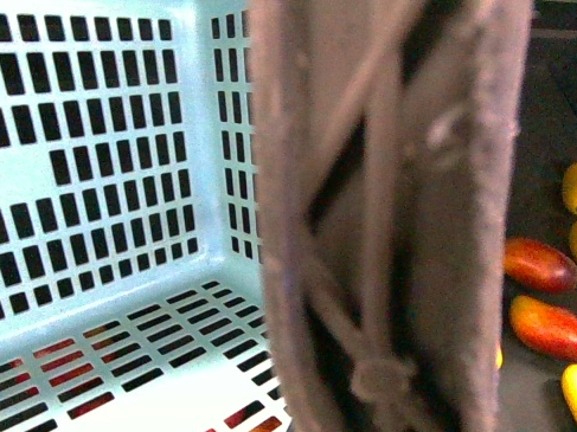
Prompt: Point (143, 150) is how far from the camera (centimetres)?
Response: 31.4 centimetres.

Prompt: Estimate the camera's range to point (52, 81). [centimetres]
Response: 27.3 centimetres.

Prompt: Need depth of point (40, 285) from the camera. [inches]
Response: I'd estimate 12.0 inches.

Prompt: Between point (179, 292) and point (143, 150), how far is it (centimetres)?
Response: The distance is about 10.0 centimetres.

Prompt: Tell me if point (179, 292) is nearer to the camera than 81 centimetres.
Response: yes

